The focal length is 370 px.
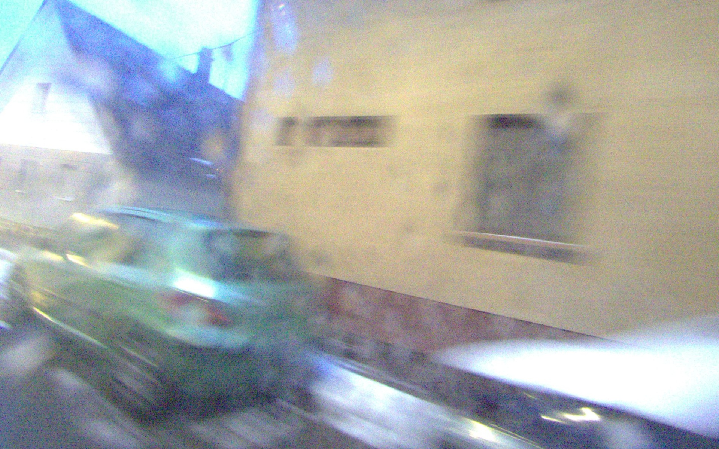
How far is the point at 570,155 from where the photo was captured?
14.5ft

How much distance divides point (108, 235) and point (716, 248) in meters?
5.71

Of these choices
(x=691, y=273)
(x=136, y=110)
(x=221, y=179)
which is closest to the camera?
(x=691, y=273)

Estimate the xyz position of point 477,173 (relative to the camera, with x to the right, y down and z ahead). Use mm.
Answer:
(1489, -749, 4737)

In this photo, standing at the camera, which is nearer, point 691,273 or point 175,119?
point 691,273

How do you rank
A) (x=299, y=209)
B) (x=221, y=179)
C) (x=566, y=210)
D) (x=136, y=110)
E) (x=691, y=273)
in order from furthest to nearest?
(x=221, y=179) → (x=136, y=110) → (x=299, y=209) → (x=566, y=210) → (x=691, y=273)

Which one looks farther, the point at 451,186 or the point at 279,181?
the point at 279,181

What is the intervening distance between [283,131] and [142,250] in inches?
130

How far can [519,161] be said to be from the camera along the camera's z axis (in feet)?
15.2

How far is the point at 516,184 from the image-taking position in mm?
4640

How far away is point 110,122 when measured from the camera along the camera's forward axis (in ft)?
33.0

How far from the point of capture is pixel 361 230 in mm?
5304

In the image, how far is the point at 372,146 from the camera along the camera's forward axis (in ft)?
17.8

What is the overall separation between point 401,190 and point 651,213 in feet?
9.17

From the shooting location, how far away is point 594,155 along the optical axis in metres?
4.08

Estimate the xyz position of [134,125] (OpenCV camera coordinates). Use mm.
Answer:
(-6653, -3089, 10841)

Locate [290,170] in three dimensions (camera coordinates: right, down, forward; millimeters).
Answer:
(-1161, -1013, 6051)

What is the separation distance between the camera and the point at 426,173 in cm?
495

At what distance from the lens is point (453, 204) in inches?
187

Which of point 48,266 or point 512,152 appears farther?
point 512,152

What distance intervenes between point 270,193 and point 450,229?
3081 millimetres

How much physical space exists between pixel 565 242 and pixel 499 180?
1.06m

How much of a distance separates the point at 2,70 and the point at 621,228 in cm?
1683
